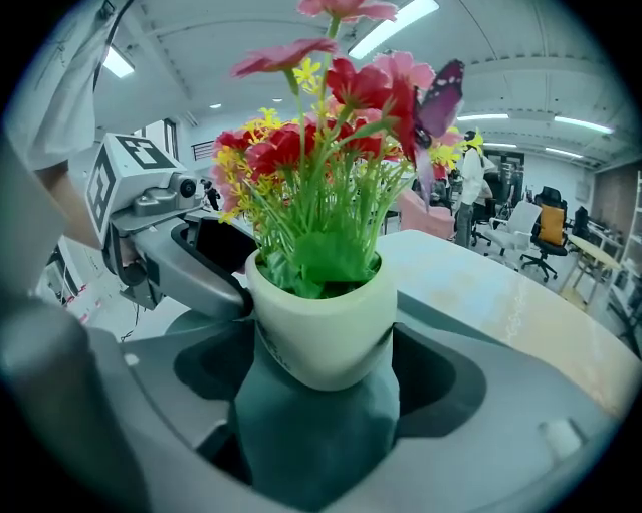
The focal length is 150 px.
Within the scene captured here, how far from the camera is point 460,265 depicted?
0.212 metres

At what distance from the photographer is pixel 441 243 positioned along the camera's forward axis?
0.295 metres

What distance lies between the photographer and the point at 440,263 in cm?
22.7

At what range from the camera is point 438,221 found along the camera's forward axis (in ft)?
4.125

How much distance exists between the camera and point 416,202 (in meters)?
1.440

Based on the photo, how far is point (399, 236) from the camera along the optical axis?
352 millimetres

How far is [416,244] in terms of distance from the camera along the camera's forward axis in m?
0.302

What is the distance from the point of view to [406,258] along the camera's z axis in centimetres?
25.2

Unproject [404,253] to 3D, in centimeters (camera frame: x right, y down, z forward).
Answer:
(15.8, -0.5, 26.8)

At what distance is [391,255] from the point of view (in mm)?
266

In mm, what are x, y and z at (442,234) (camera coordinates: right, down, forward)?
(1235, -216, 1299)
